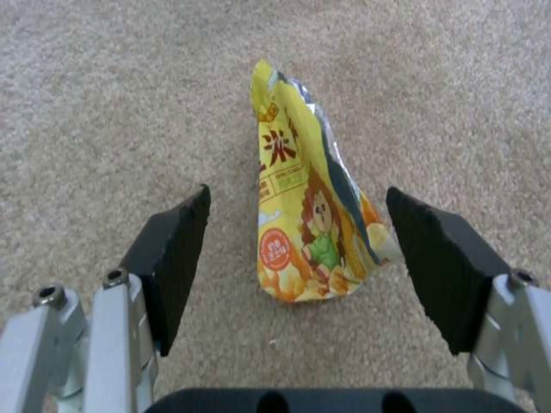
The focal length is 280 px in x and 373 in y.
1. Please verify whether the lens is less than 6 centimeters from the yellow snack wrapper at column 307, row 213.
no
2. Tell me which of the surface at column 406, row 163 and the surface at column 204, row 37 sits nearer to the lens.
the surface at column 406, row 163
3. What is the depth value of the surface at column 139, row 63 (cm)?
approx. 20.0 centimeters
